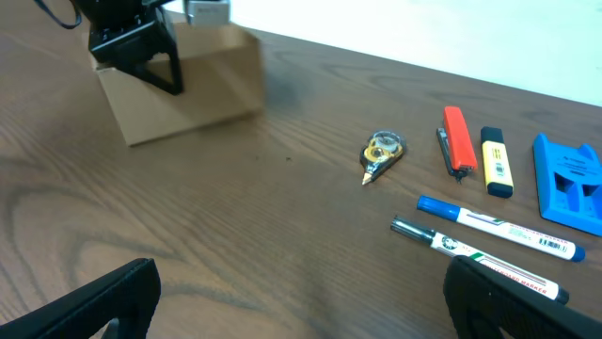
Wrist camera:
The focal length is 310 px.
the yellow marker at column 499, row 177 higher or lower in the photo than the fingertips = Higher
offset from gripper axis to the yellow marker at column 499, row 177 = Right 0.21 meters; down 0.07 meters
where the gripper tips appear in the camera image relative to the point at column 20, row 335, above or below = Above
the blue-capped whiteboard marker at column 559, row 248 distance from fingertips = 0.29 meters
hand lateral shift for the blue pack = Right 0.29 meters
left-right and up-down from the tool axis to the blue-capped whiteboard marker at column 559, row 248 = Right 0.23 meters; down 0.10 meters
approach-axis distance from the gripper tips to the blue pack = 0.23 meters
